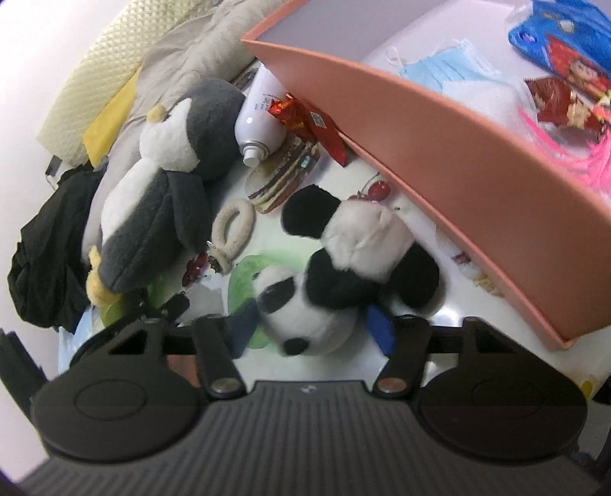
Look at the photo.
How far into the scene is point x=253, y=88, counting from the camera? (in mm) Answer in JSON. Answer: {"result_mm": 306}
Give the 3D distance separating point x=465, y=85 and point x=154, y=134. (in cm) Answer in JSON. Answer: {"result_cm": 32.9}
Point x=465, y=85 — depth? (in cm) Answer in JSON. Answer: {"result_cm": 18.0}
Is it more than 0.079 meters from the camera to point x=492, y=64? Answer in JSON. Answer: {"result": true}
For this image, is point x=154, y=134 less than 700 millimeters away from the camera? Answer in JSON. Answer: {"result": true}
